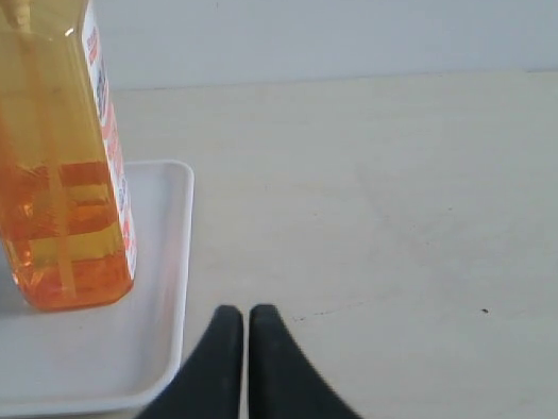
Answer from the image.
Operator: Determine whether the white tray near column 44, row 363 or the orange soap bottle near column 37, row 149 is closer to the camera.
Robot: orange soap bottle
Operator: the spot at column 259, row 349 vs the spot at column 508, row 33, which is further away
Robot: spot at column 508, row 33
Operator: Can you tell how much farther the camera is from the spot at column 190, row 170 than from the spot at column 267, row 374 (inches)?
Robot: 15.8
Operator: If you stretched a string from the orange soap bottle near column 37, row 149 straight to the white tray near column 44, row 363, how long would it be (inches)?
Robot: 5.3
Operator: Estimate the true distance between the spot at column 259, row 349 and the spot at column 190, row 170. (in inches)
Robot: 15.9
